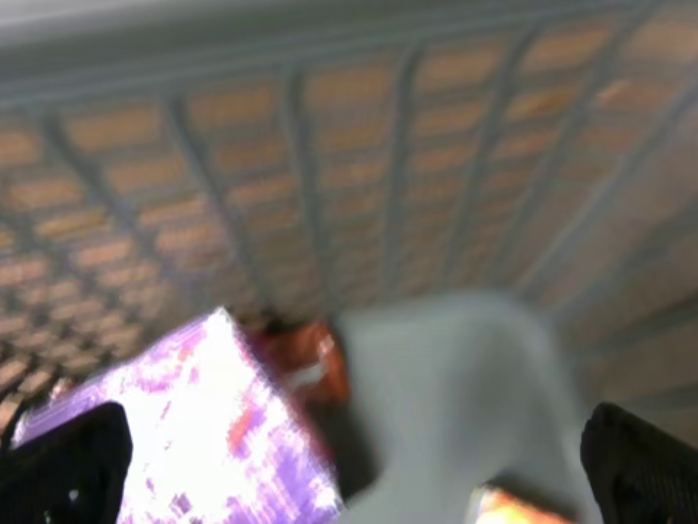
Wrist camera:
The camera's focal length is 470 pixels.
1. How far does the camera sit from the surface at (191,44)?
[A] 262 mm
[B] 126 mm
[B] 126 mm
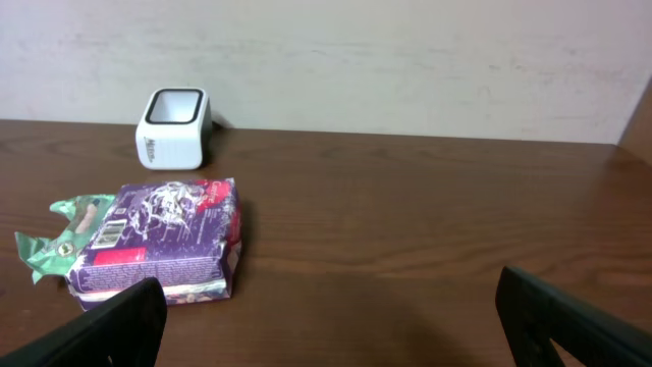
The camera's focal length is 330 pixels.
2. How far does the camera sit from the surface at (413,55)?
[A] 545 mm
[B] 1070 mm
[A] 545 mm
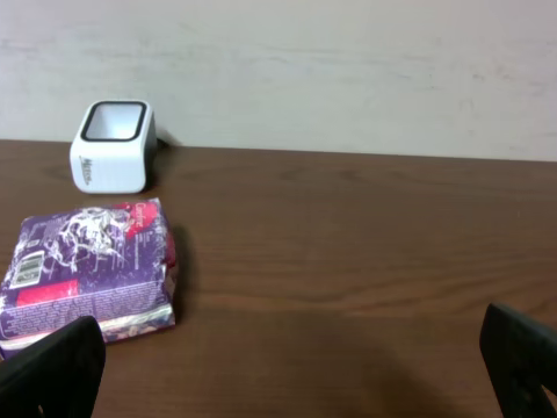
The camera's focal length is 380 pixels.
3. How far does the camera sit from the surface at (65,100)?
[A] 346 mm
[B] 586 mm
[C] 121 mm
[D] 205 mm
[B] 586 mm
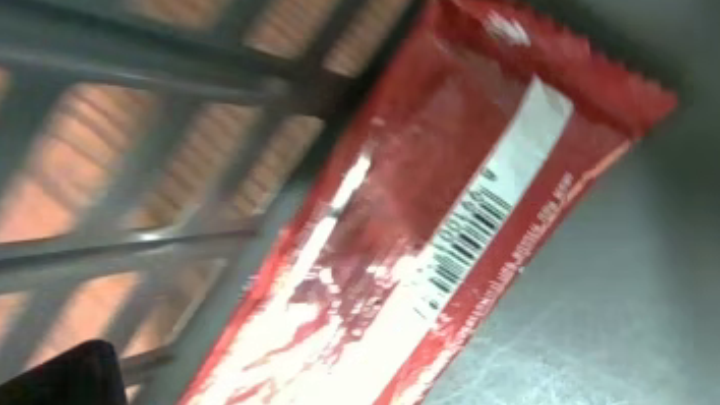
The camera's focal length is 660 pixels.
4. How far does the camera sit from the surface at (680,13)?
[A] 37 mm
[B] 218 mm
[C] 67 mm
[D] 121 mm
[D] 121 mm
